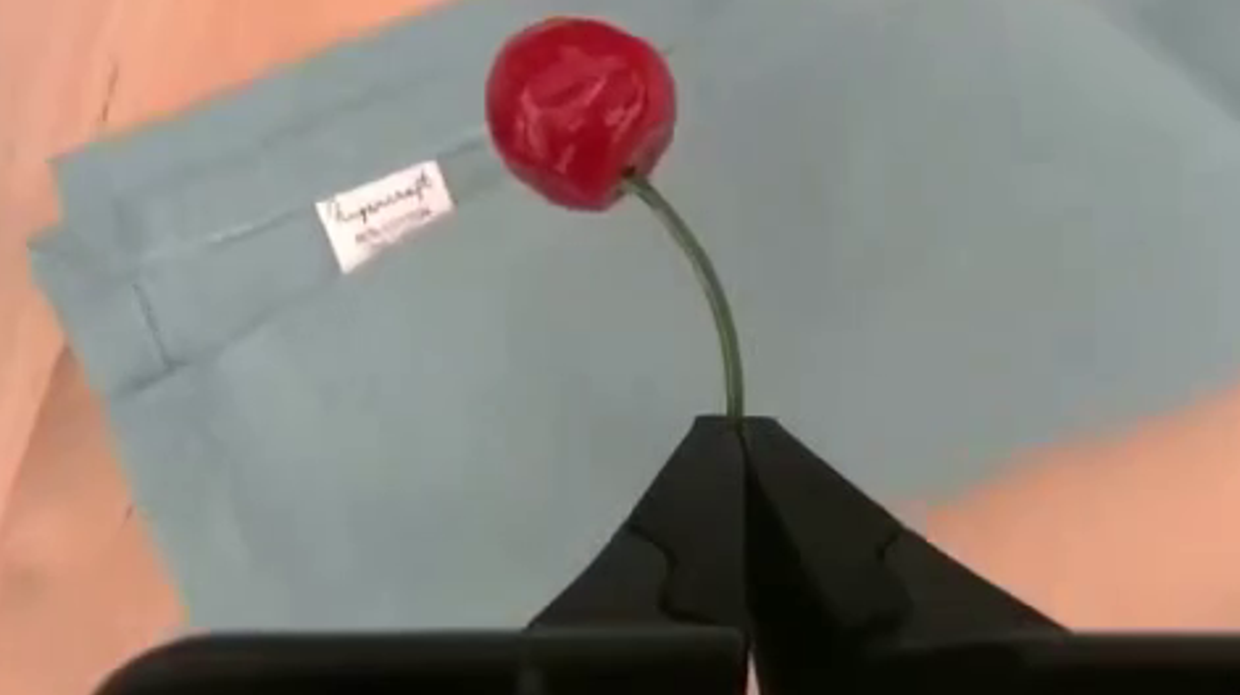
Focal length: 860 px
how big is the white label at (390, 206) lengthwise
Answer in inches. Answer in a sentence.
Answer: The real-world length of the white label at (390, 206) comes to approximately 1.0 in.
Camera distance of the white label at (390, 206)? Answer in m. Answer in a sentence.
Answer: From the viewpoint of this photo, the white label at (390, 206) is 0.172 m away.
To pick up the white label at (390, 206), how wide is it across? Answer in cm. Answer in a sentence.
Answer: The real width of the white label at (390, 206) is roughly 1.3 cm.
